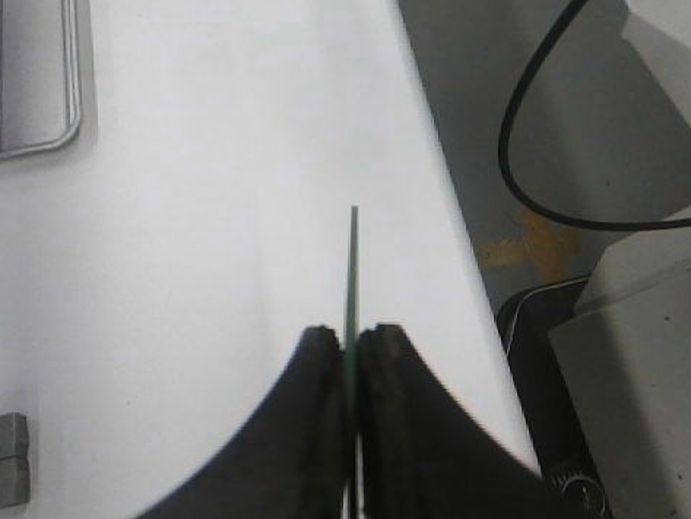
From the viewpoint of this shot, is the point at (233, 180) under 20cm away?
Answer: no
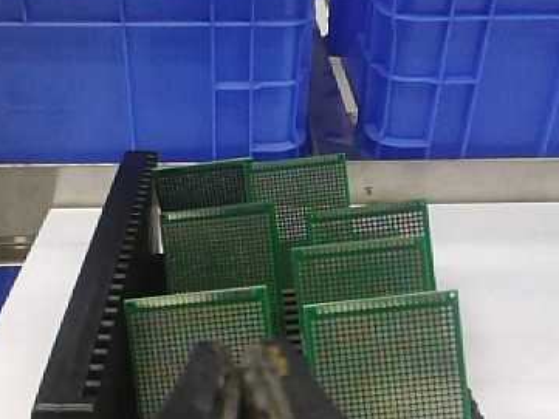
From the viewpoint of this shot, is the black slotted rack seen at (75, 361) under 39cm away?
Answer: yes
